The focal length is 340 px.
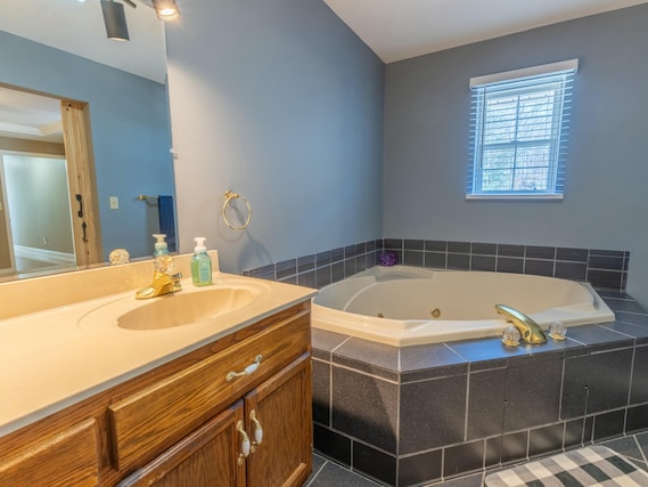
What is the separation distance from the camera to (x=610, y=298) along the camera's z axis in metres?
2.07

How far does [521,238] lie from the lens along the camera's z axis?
254cm

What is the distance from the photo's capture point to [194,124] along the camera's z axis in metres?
1.43

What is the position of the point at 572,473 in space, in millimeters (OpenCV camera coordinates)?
(931, 861, 1232)

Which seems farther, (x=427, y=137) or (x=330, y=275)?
(x=427, y=137)

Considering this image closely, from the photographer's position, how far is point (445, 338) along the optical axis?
143 cm

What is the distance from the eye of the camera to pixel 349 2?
208 cm

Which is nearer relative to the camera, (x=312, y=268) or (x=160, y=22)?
(x=160, y=22)

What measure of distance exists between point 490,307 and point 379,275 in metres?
0.86

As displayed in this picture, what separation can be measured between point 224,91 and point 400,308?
6.09ft

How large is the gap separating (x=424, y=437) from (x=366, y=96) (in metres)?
2.35

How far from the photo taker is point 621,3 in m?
2.05

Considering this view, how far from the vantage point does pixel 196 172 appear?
57.5 inches

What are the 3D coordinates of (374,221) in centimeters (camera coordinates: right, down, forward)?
(44, -19, 294)

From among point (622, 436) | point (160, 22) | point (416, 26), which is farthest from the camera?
point (416, 26)

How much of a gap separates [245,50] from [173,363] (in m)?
1.46

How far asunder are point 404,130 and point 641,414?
2.38 m

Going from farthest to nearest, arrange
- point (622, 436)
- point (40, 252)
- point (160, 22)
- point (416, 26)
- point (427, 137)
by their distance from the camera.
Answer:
1. point (427, 137)
2. point (416, 26)
3. point (622, 436)
4. point (160, 22)
5. point (40, 252)

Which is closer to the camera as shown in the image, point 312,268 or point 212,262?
point 212,262

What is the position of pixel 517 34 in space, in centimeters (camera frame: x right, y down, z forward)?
(141, -151, 240)

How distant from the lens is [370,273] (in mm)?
2775

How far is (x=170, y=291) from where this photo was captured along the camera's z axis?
1.19m

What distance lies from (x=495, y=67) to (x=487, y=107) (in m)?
0.28
